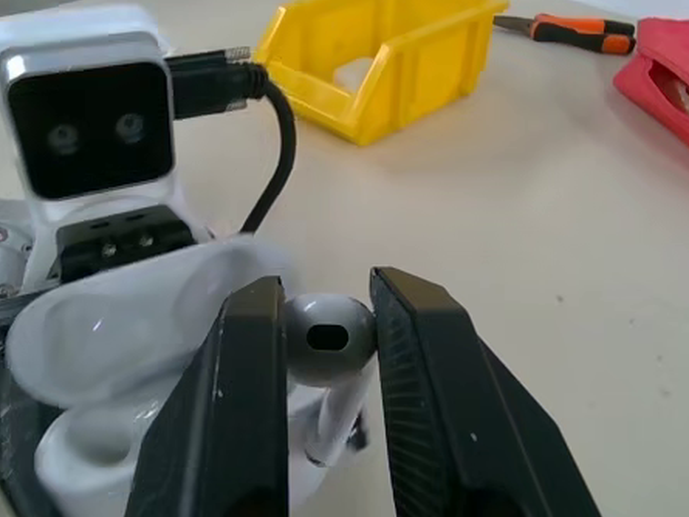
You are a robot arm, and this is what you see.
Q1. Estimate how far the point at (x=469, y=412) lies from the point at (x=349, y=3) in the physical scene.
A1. The distance is about 49.6 cm.

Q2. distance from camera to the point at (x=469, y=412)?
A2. 6.6 cm, roughly.

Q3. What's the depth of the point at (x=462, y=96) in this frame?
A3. Maybe 51.2 cm.

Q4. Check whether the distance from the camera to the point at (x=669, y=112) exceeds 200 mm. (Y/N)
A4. Y

